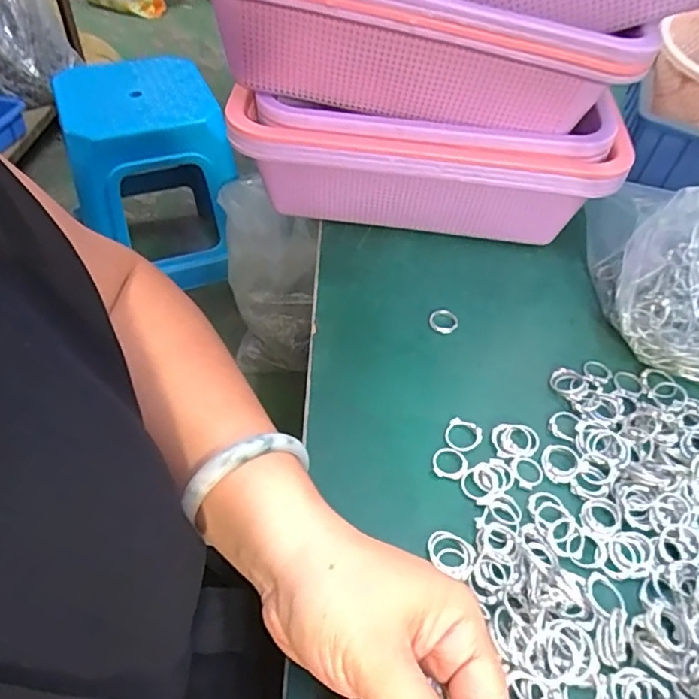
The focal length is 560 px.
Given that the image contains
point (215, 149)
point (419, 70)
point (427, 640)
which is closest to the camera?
point (427, 640)

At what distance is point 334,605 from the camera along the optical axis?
20.2cm

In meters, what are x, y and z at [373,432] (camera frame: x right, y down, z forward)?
(0.015, 0.052, 0.353)

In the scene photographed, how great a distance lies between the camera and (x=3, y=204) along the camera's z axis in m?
0.214

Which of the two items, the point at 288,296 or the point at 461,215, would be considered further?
the point at 288,296

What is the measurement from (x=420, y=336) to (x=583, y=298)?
144 millimetres

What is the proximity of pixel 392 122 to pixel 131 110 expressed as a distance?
86.5 centimetres

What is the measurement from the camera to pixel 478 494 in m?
0.326

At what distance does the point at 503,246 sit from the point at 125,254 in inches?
12.09

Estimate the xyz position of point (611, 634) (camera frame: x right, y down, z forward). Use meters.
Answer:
(0.129, 0.141, 0.274)

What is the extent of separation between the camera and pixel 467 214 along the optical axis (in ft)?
1.470

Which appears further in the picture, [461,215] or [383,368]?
[461,215]

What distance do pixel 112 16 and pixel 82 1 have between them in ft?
0.542

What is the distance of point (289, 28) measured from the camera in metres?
0.350

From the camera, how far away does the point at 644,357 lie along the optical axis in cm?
40.2

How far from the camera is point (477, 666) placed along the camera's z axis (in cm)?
20.5

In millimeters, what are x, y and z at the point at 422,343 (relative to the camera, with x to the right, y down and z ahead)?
(52, -4, 403)

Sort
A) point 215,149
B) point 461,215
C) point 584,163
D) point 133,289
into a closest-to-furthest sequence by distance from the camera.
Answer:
point 133,289 < point 584,163 < point 461,215 < point 215,149

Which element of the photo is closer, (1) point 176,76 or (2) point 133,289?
(2) point 133,289

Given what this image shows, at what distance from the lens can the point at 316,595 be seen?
0.206 metres

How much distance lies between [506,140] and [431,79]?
0.070m

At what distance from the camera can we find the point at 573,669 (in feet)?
0.859

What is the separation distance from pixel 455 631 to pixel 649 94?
24.29 inches
